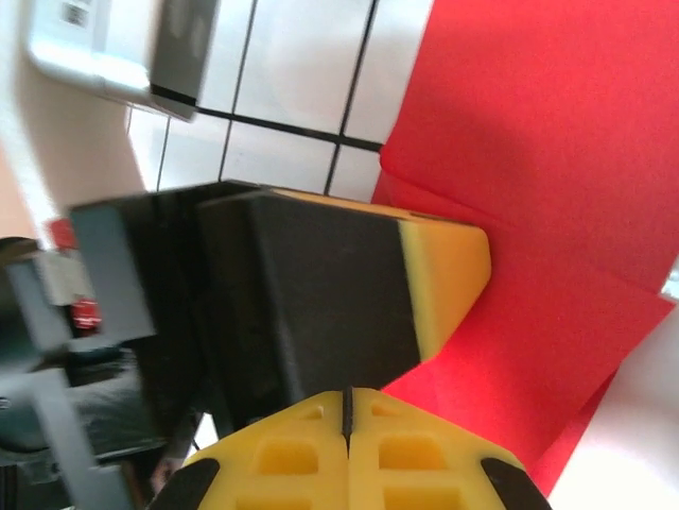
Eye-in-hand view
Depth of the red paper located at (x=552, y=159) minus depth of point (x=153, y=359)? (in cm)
3.7

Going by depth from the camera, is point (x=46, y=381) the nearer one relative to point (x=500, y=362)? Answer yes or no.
Yes

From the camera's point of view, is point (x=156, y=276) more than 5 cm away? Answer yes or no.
Yes

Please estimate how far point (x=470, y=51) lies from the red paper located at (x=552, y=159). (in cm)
4.7

